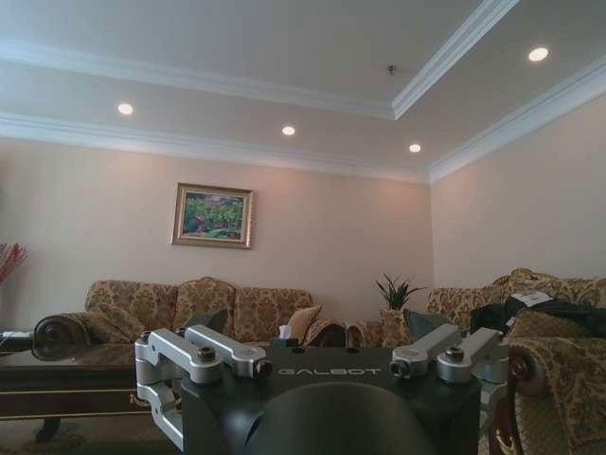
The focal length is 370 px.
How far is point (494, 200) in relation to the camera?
3471 mm

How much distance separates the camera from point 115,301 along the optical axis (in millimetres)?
3103

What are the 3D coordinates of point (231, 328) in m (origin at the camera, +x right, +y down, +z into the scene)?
(-0.555, 0.809, 3.060)

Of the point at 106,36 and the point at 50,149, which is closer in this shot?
the point at 106,36

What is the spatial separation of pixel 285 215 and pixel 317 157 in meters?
0.782

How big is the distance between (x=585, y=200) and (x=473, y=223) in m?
1.147

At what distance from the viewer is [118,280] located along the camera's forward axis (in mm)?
3462

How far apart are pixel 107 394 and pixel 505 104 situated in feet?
11.416

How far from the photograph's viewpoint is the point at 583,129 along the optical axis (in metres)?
2.675

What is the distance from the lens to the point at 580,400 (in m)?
1.276

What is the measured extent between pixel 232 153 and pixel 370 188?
1621 millimetres

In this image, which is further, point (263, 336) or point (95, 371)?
point (263, 336)

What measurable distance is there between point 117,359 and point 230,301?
169.0 centimetres

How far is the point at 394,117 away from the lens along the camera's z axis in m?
3.386

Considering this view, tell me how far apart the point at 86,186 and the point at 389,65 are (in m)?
2.964

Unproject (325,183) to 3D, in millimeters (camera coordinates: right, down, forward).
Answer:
(300, -532, 4176)

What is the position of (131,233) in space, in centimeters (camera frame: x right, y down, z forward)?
(-162.1, 2.9, 356.9)

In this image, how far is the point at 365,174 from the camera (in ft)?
14.186

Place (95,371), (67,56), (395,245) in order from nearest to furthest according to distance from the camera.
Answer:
(95,371) → (67,56) → (395,245)

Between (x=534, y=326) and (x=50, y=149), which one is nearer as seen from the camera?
(x=534, y=326)

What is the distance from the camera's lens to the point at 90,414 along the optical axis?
148.1 centimetres

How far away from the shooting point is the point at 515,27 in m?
2.250

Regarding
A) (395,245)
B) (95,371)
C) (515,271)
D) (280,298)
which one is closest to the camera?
(95,371)
